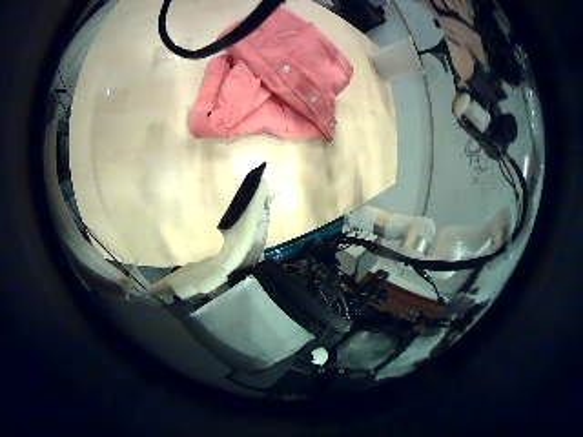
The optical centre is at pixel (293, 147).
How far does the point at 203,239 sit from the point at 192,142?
19.2cm

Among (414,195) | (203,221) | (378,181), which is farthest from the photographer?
(414,195)

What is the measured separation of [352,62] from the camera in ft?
1.421

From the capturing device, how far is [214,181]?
0.746 ft

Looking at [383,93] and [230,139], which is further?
[383,93]

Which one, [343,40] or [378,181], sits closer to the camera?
[343,40]

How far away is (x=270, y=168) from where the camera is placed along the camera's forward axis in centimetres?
28.5

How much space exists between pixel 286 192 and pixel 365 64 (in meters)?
0.576

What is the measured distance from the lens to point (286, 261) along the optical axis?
363mm

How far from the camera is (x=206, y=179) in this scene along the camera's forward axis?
22.0 cm

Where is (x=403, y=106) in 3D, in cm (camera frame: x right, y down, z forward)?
(88.3, -33.1, 89.3)

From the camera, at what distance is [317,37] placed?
9.39 inches

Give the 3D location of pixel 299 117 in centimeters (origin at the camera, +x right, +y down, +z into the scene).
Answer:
(1.3, -6.4, 28.7)

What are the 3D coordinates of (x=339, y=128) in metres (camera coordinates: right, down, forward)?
(0.135, -0.056, 0.390)

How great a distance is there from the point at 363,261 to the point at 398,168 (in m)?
0.852

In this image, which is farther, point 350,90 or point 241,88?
point 350,90

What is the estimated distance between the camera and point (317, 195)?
1.154ft

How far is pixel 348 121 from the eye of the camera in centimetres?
41.1

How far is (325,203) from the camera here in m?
0.367

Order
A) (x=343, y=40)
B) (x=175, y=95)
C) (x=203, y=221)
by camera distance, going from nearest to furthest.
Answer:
(x=175, y=95)
(x=203, y=221)
(x=343, y=40)

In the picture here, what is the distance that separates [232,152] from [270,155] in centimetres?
7.8

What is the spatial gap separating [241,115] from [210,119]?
0.054 meters

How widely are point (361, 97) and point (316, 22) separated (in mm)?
306
